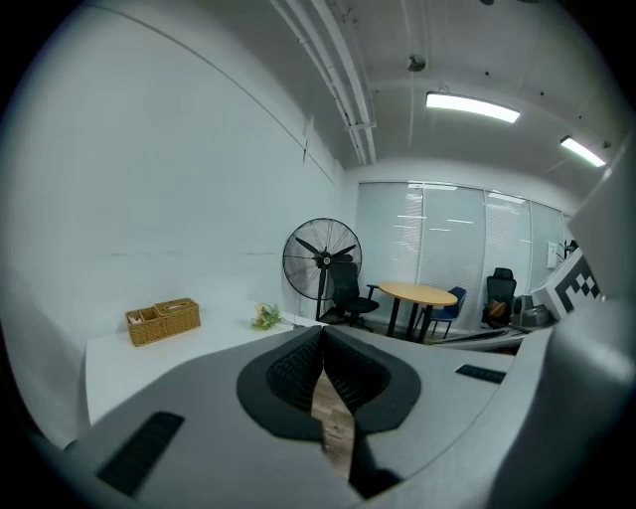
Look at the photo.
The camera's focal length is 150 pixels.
Q: Depth to the point at [300, 261], please. Report lengths in centimeters. Spell it out.
A: one hundred thirty-two centimetres
Q: Depth check: is the point at [320, 123] in front of the point at [434, 258] from the camera's point of view? (yes/no)
A: yes
Q: At what distance from the camera does the point at [414, 269] appear in centimeters? Spell it out.
A: two hundred five centimetres
